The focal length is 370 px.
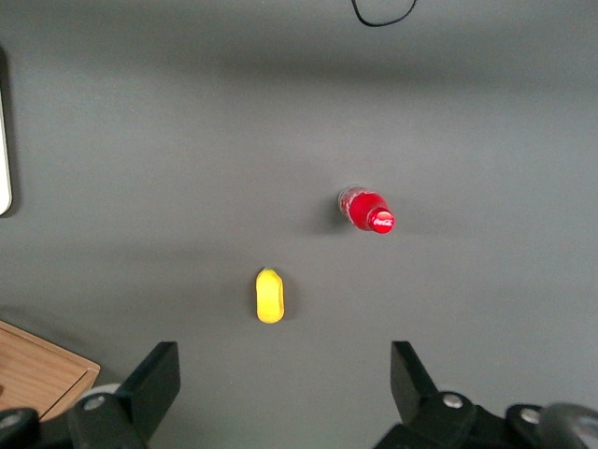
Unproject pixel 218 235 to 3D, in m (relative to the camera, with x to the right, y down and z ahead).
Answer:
(-0.139, 0.022, 0.597)

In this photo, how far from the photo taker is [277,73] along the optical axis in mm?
559

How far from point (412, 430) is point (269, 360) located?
591 millimetres

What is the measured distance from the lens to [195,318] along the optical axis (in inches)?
24.53

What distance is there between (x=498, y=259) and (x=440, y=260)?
9.9cm

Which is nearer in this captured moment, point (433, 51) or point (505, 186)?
point (433, 51)

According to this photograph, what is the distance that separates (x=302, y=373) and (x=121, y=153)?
18.44 inches

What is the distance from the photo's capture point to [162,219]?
1.931ft

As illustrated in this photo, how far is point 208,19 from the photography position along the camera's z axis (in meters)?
0.538

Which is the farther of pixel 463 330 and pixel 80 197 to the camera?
pixel 463 330

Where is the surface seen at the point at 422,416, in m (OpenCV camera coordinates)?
(0.031, 0.052, 0.099)

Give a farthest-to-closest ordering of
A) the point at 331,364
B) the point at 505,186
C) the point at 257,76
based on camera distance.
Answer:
1. the point at 331,364
2. the point at 505,186
3. the point at 257,76

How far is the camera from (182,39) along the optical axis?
54.2 centimetres

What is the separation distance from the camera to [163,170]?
1.890 feet

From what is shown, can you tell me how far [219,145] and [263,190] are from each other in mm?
96

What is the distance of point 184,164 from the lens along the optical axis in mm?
576

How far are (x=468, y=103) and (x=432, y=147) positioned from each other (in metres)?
0.085

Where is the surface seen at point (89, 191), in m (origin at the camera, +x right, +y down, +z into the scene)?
(-0.333, -0.047, 0.576)

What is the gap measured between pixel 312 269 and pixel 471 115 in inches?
13.83

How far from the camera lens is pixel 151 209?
58.5 centimetres

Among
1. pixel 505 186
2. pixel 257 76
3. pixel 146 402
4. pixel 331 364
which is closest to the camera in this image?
pixel 146 402

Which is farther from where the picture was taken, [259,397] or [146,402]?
[259,397]

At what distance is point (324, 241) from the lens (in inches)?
23.90
